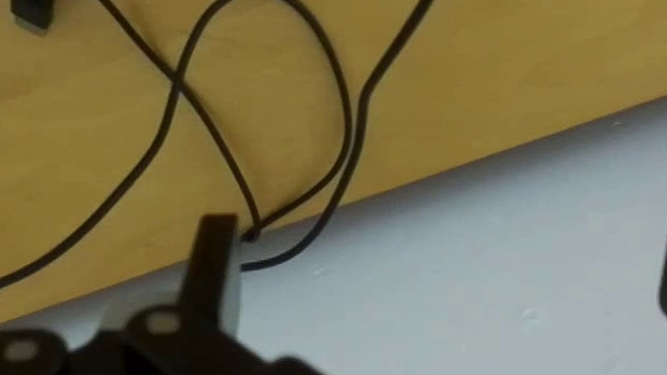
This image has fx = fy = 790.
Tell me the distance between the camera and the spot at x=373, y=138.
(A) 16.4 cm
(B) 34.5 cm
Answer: B
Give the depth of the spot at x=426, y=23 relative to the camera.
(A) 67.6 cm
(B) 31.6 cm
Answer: B
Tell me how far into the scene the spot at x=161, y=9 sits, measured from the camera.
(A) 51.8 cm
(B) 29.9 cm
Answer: B
